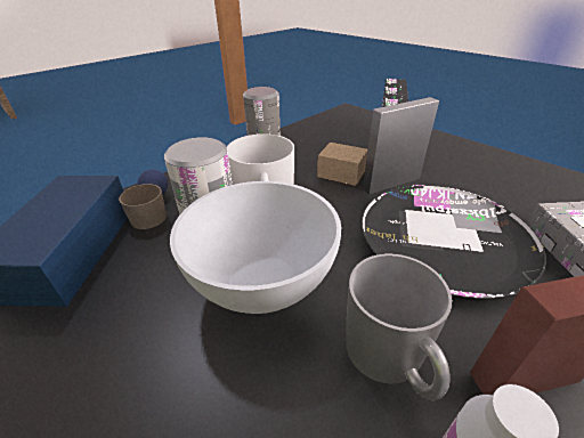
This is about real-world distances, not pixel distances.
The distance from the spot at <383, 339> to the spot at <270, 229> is 197 millimetres.
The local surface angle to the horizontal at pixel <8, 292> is 90 deg.
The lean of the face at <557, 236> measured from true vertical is 0 deg.
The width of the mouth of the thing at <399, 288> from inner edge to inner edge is 72 millimetres.
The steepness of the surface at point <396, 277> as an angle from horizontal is 88 deg.
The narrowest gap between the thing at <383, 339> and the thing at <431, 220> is 44 millimetres.
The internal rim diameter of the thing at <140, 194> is 51 millimetres.
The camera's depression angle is 38 deg.
